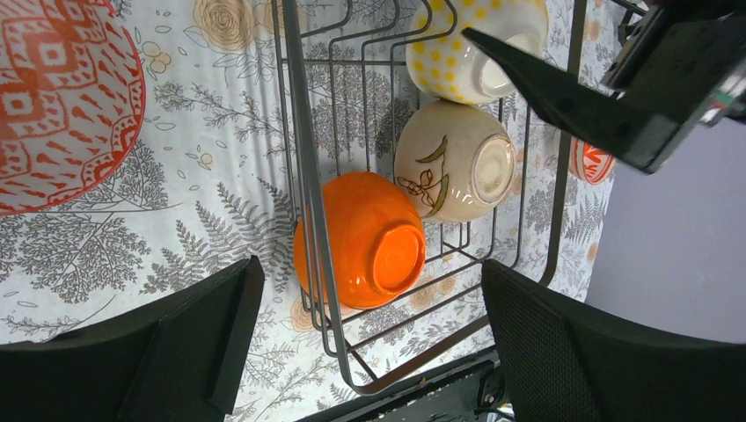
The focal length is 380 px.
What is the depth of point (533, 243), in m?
0.57
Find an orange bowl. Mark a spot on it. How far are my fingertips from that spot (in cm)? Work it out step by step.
Where the fingertips would meet: pixel (369, 262), depth: about 14.9 cm
Orange bowl: pixel (374, 223), depth: about 26.6 cm
Ahead = object depth - fingertip depth = 26.6 - 14.9 = 11.7 cm
Right of the fingertips: about 0.2 cm
Down from the fingertips: about -1.3 cm
Straight-line distance = sqrt(ahead^2 + right^2 + down^2) = sqrt(11.7^2 + 0.2^2 + (-1.3)^2) = 11.8 cm
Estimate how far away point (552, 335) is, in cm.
8.8
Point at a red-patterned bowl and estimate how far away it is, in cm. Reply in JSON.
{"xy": [70, 70], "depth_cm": 19.5}
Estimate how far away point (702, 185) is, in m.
0.67
